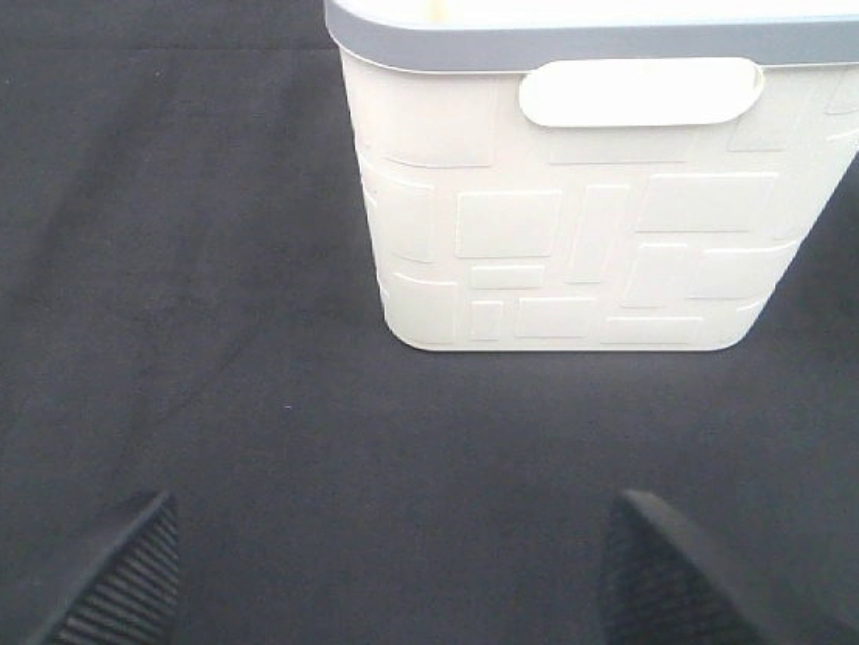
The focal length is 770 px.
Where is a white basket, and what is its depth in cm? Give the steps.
Location: (591, 203)
Endpoints: (360, 175), (842, 175)
Apparent size = 842 - 360 = 482 px
True size ≈ 22.3 cm
Distance = focal length × true size / apparent size = 770 × 22.3 / 482 = 35.6 cm
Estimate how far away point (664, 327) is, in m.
0.454
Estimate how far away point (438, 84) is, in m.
0.310
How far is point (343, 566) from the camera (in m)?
0.394
